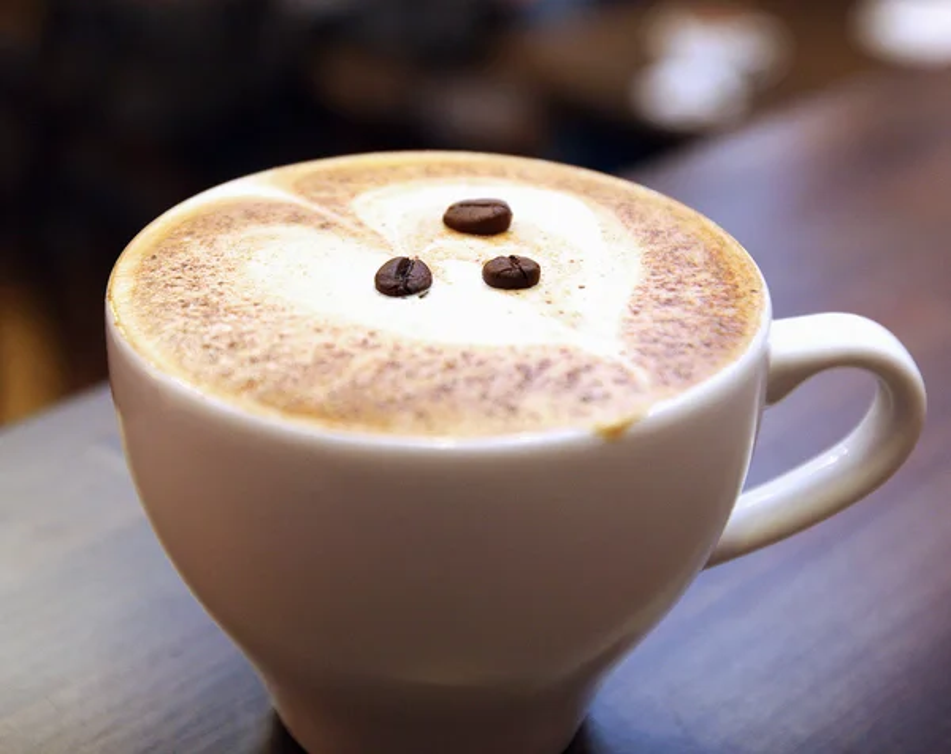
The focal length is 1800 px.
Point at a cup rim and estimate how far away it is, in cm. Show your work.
Location: (457, 445)
Endpoints: (110, 379), (756, 360)
Size in the image = √((756 − 110)² + (379 − 360)²) = 646 px
Real size ≈ 8.8 cm
Distance = focal length × real size ÷ size in the image = 1800 × 8.8 ÷ 646 = 24.5 cm
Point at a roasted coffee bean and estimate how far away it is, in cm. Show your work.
Location: (479, 217)
Endpoints: (443, 216), (511, 217)
Size in the image = √((511 − 443)² + (217 − 216)²) = 68 px
Real size ≈ 1.1 cm
Distance = focal length × real size ÷ size in the image = 1800 × 1.1 ÷ 68 = 29.1 cm
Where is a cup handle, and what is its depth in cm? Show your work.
Location: (845, 456)
Endpoints: (715, 564), (880, 327)
Size in the image = √((880 − 715)² + (564 − 327)²) = 289 px
Real size ≈ 4.7 cm
Distance = focal length × real size ÷ size in the image = 1800 × 4.7 ÷ 289 = 29.3 cm
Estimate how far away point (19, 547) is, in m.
0.335
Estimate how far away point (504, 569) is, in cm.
24.8
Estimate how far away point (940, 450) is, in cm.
37.5
